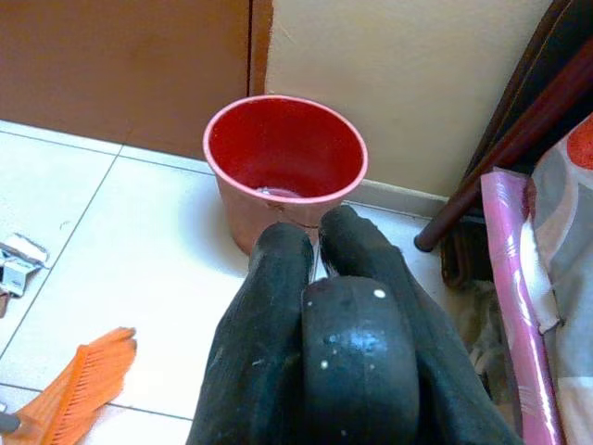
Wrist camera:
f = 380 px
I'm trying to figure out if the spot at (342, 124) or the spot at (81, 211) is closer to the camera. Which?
The spot at (342, 124).

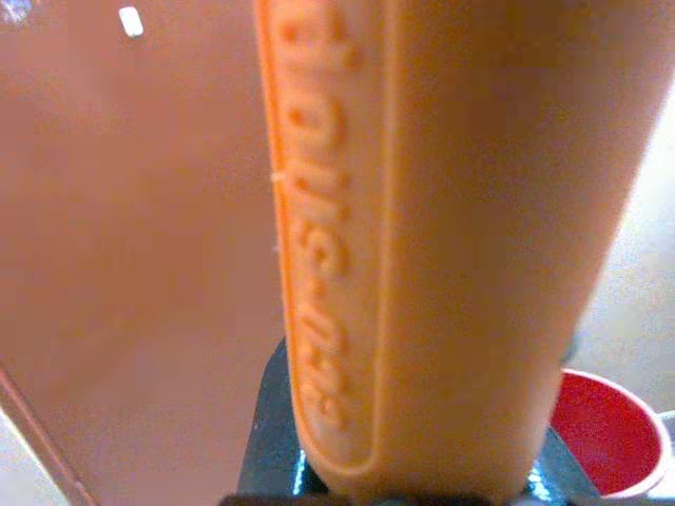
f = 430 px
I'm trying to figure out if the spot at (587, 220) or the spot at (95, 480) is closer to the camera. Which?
The spot at (587, 220).

